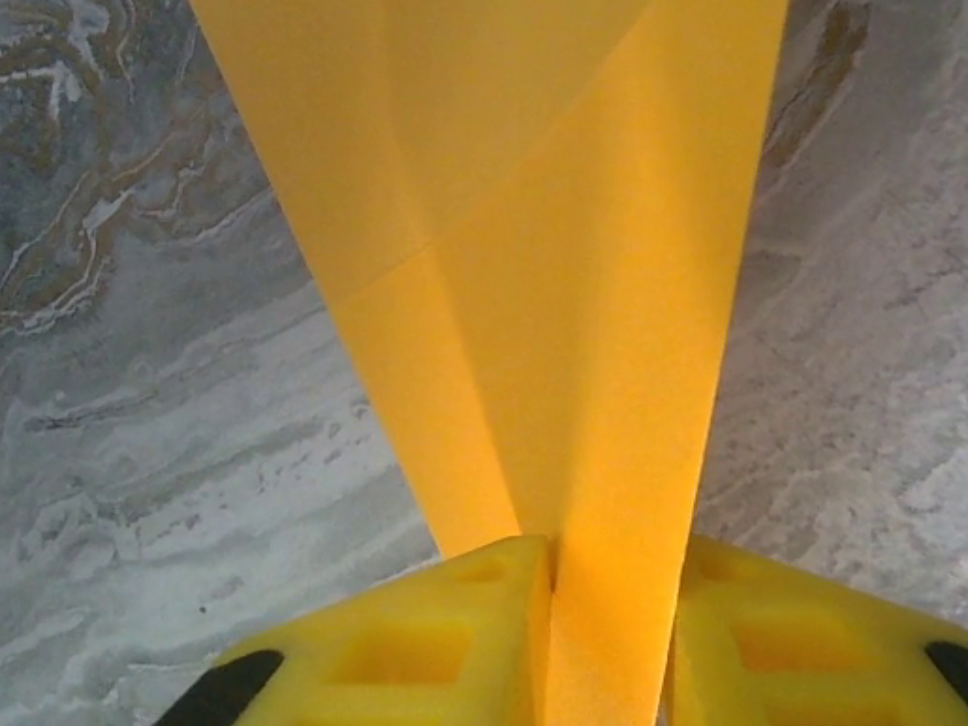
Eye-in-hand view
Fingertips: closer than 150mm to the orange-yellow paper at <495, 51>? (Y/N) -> Y.
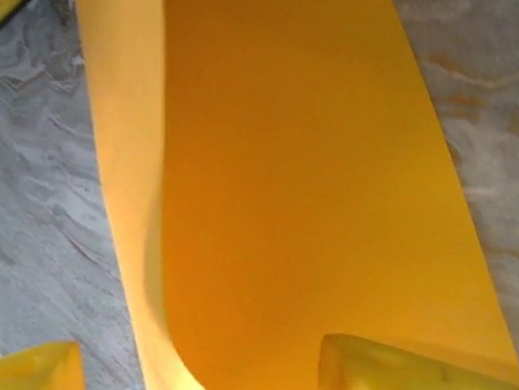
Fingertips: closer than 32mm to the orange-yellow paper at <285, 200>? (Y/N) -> N.
